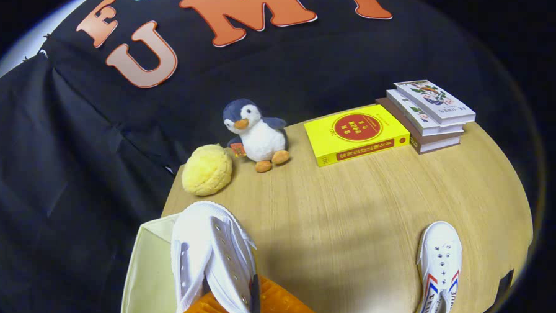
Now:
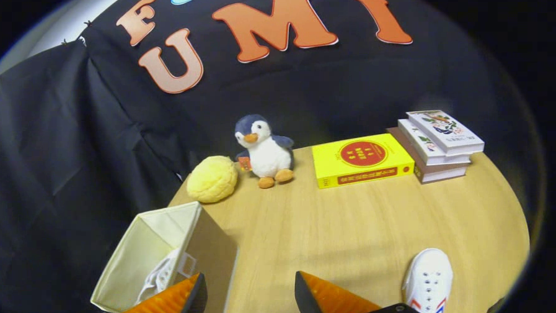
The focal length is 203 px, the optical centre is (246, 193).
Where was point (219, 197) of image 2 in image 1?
[217, 188]
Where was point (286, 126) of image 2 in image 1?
[273, 105]
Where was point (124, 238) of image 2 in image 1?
[134, 251]
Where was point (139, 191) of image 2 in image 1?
[132, 192]
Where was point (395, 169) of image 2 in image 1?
[391, 141]
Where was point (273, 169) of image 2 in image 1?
[269, 152]
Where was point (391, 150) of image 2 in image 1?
[385, 122]
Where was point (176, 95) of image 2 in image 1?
[152, 89]
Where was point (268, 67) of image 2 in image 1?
[247, 48]
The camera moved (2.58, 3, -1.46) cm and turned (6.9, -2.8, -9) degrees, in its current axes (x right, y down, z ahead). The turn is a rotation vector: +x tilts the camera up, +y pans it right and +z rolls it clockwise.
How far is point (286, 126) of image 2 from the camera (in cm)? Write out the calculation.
In image 1: (273, 105)
Lens distortion: too large to triangulate
Depth ~ 72.8 cm
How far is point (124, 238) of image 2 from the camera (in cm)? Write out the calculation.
In image 1: (134, 251)
Lens distortion: too large to triangulate
Depth ~ 36.2 cm
